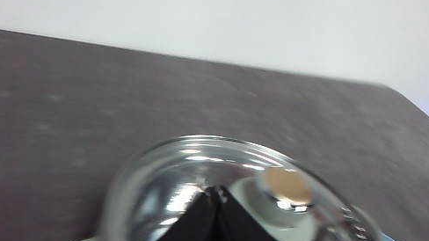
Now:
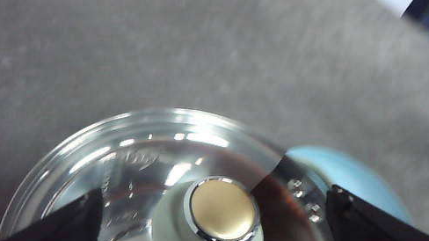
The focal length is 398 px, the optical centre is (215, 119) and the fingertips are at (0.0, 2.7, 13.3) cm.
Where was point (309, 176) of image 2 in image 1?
[357, 206]
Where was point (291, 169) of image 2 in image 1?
[340, 199]
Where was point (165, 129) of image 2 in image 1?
[236, 156]
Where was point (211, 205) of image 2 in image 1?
[278, 181]
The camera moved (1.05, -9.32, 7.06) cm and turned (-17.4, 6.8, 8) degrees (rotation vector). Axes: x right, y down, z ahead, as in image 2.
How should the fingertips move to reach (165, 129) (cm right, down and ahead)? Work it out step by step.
In image 1: (236, 156)
Lens distortion: small
With the camera's turn undone = (236, 156) rotated by (17.4, -6.8, -8) degrees = (185, 34)
Disparity in y = 34 - 129 = -95 px
Pixels from centre = 34 - 119 = -85 px
Depth = (focal length · move down - pixels from centre · move ahead) / disparity = (398 · (-9.32) - (-85) · 7.06) / (-95) = (-3709.36 - (-600.1)) / (-95) = -3109.26 / (-95) = 32.7 cm
Right of the camera = (x - centre x) · depth / focal length = (165 - 215) · 32.7 / 398 = -4.1 cm
Down from the camera = (y - centre y) · depth / focal length = (129 - 119) · 32.7 / 398 = 0.8 cm
Offset = (right, down, depth) - fingertips = (-4.1, 0.8, 32.7) - (0.0, 2.7, 13.3) = (-4.1, -1.9, 19.4) cm
Would the fingertips close on that exact spot? no
